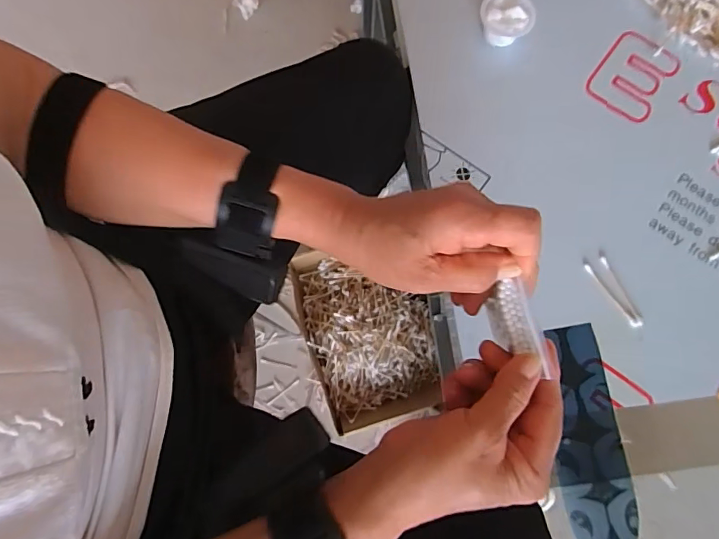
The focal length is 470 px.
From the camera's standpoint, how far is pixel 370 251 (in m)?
0.276

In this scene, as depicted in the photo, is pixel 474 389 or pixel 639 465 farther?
pixel 639 465

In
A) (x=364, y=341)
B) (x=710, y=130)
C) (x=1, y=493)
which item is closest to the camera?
(x=1, y=493)

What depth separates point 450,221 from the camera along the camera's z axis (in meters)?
0.250

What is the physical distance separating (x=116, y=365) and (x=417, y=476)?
176 mm

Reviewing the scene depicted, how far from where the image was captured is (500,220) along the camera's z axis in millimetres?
248

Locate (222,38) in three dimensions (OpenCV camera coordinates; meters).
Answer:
(-0.303, -0.508, 1.028)

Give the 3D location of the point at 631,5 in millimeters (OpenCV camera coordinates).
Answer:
(289, -281, 503)

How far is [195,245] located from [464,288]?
0.175 m

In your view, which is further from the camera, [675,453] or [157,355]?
[675,453]

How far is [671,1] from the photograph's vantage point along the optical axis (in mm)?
495

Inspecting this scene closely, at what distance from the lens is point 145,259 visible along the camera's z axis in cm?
31.5

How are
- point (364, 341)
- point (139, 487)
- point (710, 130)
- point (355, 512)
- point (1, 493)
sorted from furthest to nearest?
point (364, 341) → point (710, 130) → point (139, 487) → point (355, 512) → point (1, 493)

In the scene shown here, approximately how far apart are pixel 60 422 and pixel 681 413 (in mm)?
468

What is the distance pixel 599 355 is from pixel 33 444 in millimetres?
425

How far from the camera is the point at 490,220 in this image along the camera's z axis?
248 millimetres

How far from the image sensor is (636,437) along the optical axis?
412mm

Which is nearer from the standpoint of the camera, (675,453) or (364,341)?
(675,453)

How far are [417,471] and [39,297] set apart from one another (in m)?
0.192

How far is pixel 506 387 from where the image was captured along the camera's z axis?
264mm

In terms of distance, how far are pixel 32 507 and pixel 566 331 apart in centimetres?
41.1

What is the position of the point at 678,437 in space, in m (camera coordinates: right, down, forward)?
(0.278, 0.147, 0.412)

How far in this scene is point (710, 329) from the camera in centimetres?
43.4
